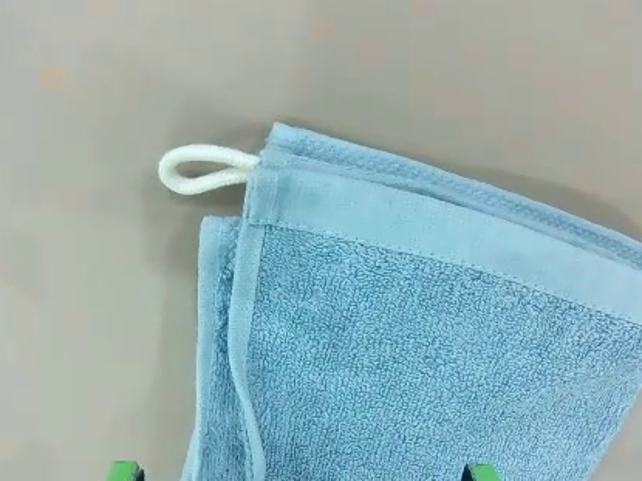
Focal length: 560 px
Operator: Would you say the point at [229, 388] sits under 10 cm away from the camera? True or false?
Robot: false
